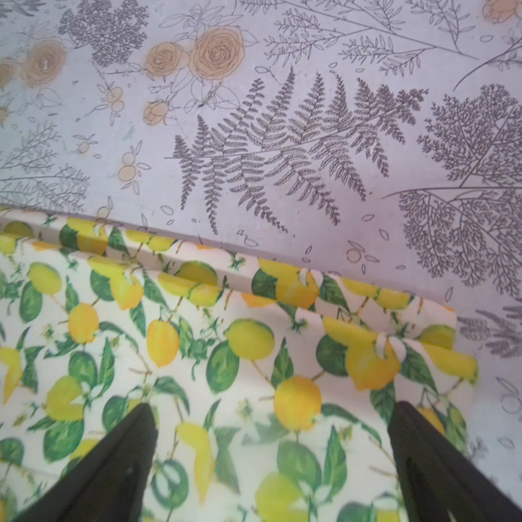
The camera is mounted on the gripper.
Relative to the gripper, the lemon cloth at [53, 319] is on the left.
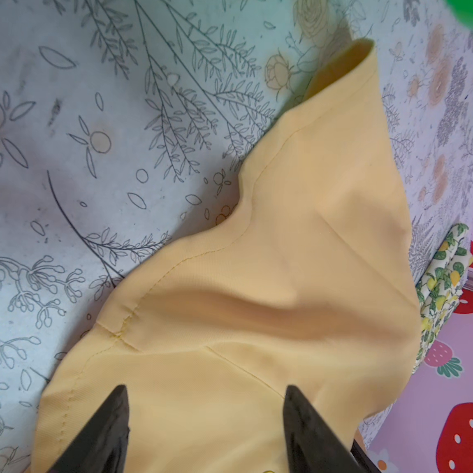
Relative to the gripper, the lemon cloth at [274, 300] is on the right.
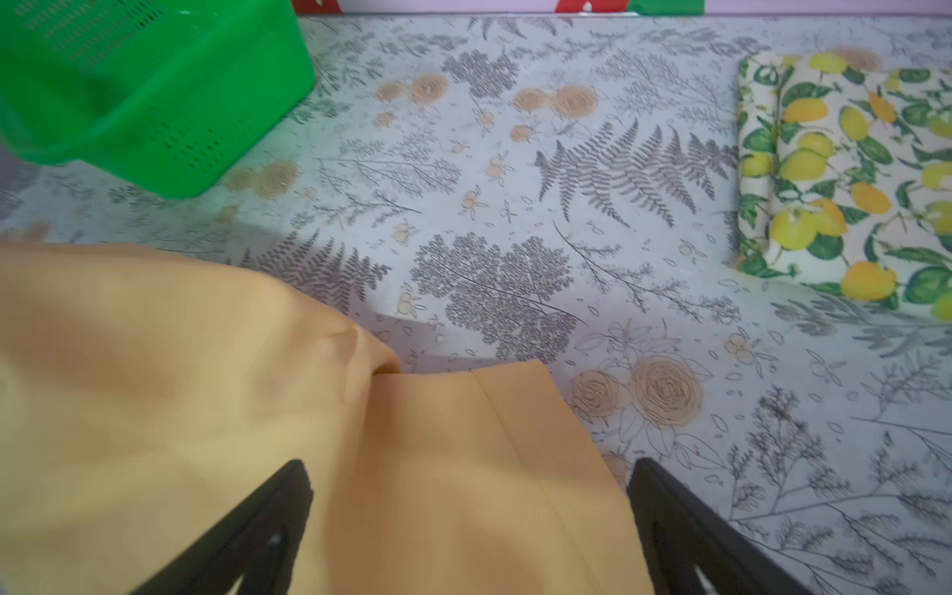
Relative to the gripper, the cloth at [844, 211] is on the right.
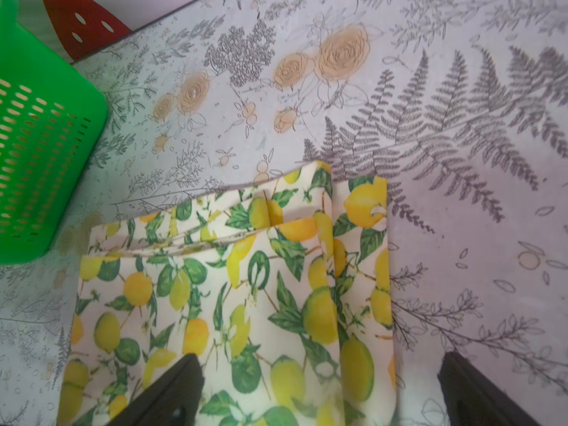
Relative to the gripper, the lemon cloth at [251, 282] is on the left.
